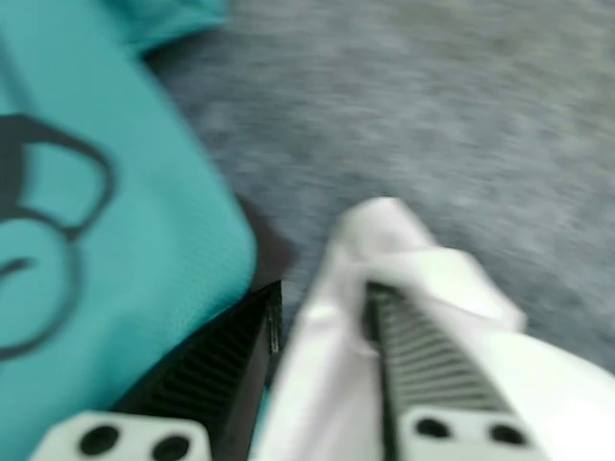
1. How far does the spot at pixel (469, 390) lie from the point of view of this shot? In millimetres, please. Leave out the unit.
85
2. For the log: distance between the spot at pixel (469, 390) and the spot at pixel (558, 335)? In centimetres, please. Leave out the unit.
5.8
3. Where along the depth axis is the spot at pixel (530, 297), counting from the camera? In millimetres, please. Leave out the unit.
124
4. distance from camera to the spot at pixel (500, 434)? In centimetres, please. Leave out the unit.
7.5
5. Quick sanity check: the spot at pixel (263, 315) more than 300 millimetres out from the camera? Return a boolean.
false
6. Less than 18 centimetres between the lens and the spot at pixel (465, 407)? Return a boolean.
true
